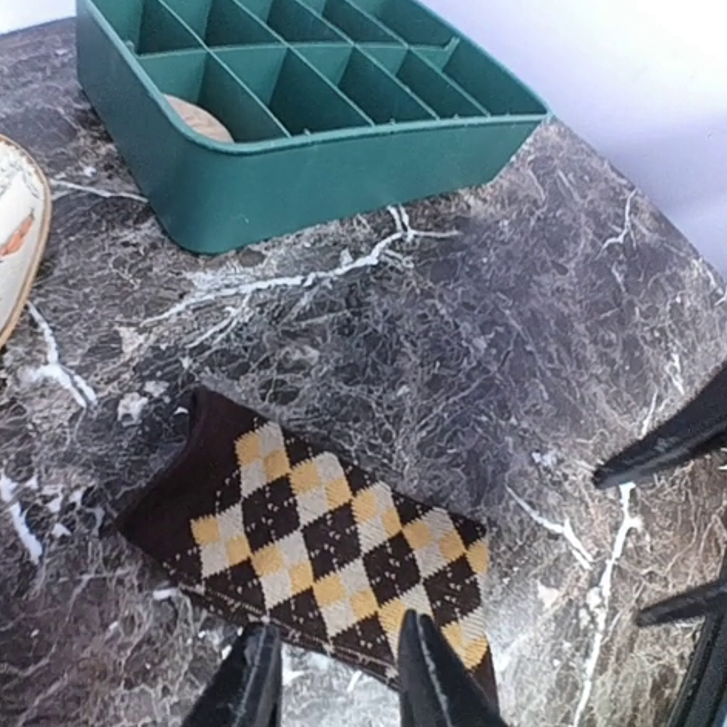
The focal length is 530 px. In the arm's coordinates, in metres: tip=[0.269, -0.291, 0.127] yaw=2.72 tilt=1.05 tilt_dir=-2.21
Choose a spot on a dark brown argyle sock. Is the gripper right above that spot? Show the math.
Dark brown argyle sock: pixel (270, 530)
Where the gripper would land: (239, 654)
Offset right in the image: about 0.009 m
Offset up in the image: about 0.050 m
Image right, in the arm's axes = (cos(yaw), sin(yaw)) = (cos(2.72), sin(2.72)) = (-0.912, 0.409)
Image up, in the arm's axes = (-sin(yaw), cos(yaw)) = (-0.409, -0.912)
Move = offset right * image right + offset up * image up = 0.009 * (-0.912, 0.409) + 0.050 * (-0.409, -0.912) = (-0.029, -0.042) m
Target = tip + move = (0.269, -0.291) + (-0.029, -0.042) = (0.240, -0.333) m
Length of the move = sqrt((-0.029)^2 + (-0.042)^2) = 0.051 m
Lined up (within 0.02 m)? 0.051 >= 0.02, so no
